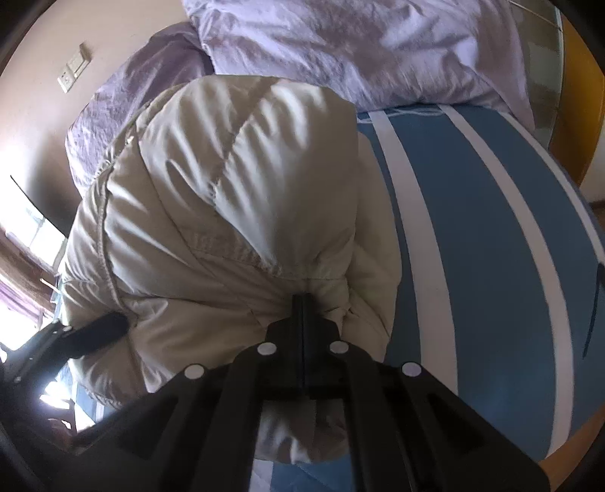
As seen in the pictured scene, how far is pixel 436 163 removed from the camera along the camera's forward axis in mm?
226

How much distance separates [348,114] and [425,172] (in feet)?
0.557

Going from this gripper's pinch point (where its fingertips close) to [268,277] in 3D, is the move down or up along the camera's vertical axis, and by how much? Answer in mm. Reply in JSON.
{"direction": "up", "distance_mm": 21}

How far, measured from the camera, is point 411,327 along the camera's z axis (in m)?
0.146

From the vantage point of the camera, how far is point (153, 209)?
0.100 metres

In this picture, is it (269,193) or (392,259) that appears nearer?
(269,193)

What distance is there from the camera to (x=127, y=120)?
338 mm

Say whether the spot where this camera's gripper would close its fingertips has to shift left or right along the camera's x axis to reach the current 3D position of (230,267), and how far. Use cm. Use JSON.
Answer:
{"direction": "left", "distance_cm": 3.5}

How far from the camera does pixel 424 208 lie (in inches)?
7.82

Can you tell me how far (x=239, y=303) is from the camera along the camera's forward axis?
11.0cm

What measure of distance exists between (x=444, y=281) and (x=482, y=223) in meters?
0.076

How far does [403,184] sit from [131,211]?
0.787ft

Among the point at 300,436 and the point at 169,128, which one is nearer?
the point at 300,436

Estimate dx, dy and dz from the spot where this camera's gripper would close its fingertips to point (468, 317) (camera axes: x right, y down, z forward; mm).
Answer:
(124, 17, 4)

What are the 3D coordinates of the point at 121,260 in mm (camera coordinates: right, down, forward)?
(-96, 8, 96)

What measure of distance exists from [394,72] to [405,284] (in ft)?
1.061

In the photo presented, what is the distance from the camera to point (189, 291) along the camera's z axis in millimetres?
103

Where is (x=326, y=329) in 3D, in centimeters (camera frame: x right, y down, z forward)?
(1.0, 3.5, 9.1)

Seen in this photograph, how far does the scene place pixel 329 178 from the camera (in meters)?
0.103

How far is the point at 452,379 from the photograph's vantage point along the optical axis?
114 mm

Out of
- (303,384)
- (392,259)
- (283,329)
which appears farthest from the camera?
(392,259)

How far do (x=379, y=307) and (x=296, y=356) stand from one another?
0.061 m

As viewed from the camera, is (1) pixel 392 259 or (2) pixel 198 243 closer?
(2) pixel 198 243

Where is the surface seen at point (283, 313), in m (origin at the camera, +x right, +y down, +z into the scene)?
(-0.009, 0.035, 0.115)

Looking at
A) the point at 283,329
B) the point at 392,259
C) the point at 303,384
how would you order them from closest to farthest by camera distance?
the point at 303,384
the point at 283,329
the point at 392,259

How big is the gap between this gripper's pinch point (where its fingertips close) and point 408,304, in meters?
0.085

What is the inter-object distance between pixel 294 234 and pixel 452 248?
0.488 ft
